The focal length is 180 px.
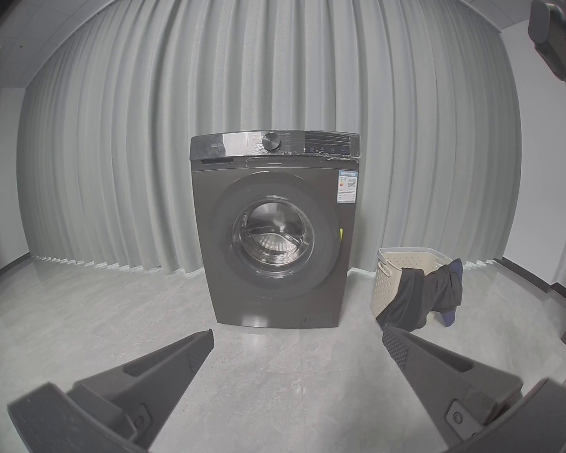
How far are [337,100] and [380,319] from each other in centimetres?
128.5

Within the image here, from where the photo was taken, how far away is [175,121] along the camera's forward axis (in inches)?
40.20

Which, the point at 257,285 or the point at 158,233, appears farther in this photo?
the point at 158,233

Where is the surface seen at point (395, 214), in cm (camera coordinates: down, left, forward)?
(-9.7, -80.1, 116.0)

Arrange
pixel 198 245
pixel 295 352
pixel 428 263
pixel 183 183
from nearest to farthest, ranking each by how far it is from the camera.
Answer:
pixel 295 352 → pixel 428 263 → pixel 183 183 → pixel 198 245

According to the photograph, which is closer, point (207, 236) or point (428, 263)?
point (207, 236)

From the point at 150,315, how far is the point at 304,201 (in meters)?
1.029

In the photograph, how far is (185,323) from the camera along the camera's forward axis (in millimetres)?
799

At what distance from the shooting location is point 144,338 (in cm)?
66.2

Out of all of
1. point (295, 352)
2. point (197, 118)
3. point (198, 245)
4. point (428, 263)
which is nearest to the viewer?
point (295, 352)

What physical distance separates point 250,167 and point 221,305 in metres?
0.600

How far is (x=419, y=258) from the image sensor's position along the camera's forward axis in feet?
2.778

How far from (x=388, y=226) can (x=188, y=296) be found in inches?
57.27

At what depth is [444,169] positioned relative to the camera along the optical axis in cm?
104.2

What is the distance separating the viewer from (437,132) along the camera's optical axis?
97.2cm

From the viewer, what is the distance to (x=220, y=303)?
752 mm

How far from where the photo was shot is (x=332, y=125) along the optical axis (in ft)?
3.385

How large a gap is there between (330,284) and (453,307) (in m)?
0.599

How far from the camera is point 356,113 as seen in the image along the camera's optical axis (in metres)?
0.969

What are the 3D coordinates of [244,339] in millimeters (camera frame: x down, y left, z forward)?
(508, 180, 721)

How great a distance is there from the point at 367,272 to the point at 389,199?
1.864 feet

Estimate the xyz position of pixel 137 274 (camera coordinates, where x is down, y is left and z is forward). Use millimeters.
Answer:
(374, 1215, 1237)

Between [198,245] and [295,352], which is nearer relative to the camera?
[295,352]
